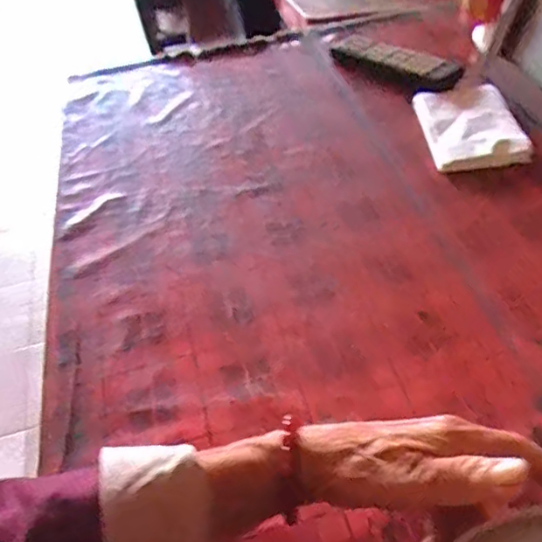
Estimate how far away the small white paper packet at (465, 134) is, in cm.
59.9
